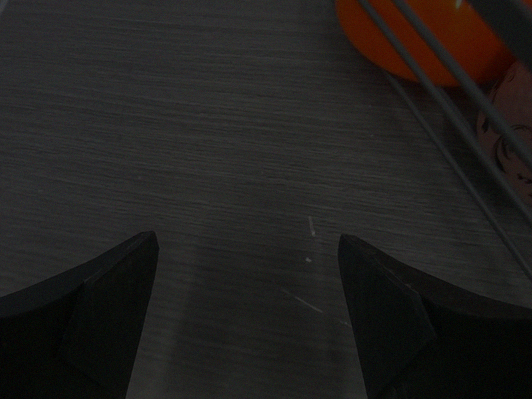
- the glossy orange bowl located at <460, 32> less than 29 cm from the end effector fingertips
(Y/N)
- Y
